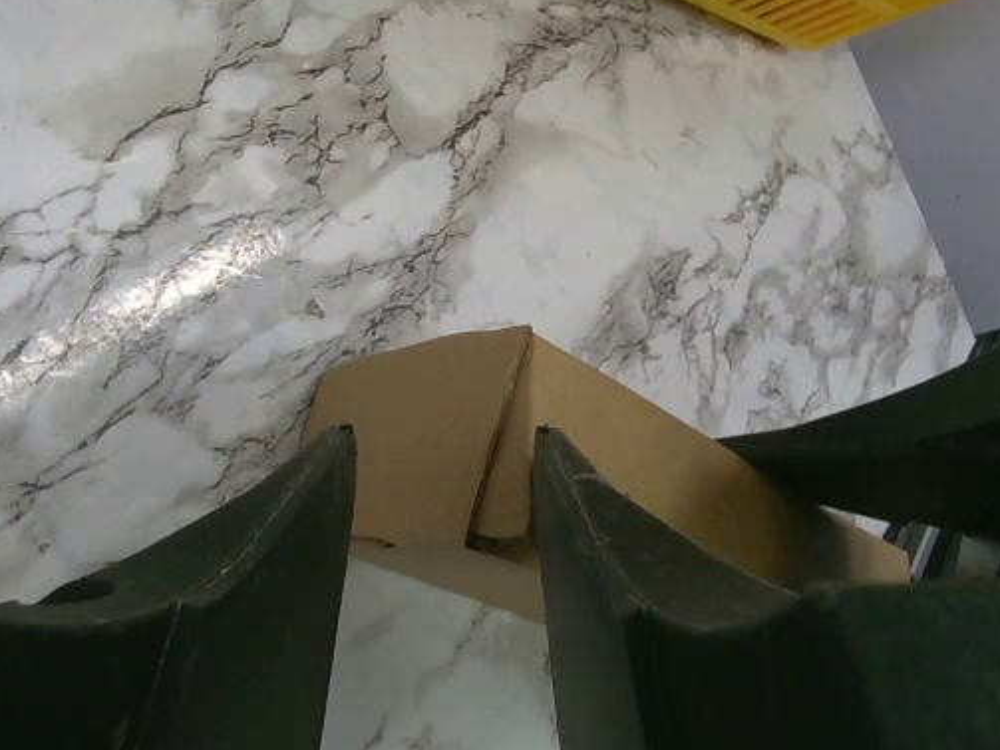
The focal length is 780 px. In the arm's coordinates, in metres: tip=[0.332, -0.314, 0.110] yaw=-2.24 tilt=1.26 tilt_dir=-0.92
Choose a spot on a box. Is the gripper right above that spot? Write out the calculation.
Box: at (444, 412)
Going straight down, the gripper lands at: (249, 492)
Gap right in the picture ≈ 0.015 m
Gap up in the picture ≈ 0.012 m
Picture right, in the arm's axes = (cos(yaw), sin(yaw)) = (cos(-2.24), sin(-2.24)) = (-0.620, -0.784)
Picture up, in the arm's axes = (-sin(yaw), cos(yaw)) = (0.784, -0.620)
Move = gap right * picture right + gap up * picture up = 0.015 * (-0.620, -0.784) + 0.012 * (0.784, -0.620) = (0.000, -0.019) m
Goal = tip + move = (0.332, -0.314) + (0.000, -0.019) = (0.332, -0.333) m
Length of the move = sqrt(0.000^2 + (-0.019)^2) = 0.019 m
Lined up (within 0.02 m)? 0.019 < 0.02, so yes
